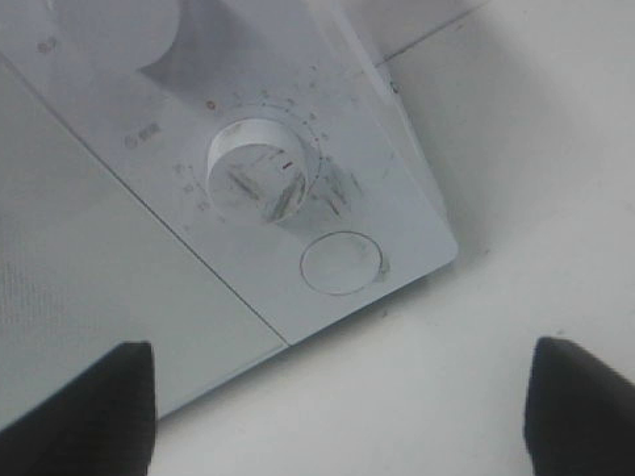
Could you figure out which of the button at pixel column 341, row 262 and point column 447, row 186 is farther away?
A) the button at pixel column 341, row 262 B) point column 447, row 186
-> B
Estimate how far from the lens point column 36, row 459 is.
A) 20.3 centimetres B) 32.2 centimetres C) 8.0 centimetres D) 12.7 centimetres
-> C
Is point column 626, row 408 more than 5 centimetres from where the picture was taken?
A) No B) Yes
-> B
Estimate the camera's range to point column 157, row 20.
A) 80.5 centimetres B) 163.0 centimetres C) 39.7 centimetres D) 19.6 centimetres
-> D
what is distance of point column 136, row 268 to the camera
A) 27.5 centimetres B) 40.5 centimetres C) 59.8 centimetres
-> A
How far from the camera would you say point column 129, row 449 is?
A) 10.8 centimetres B) 20.1 centimetres C) 37.6 centimetres D) 5.8 centimetres
-> A
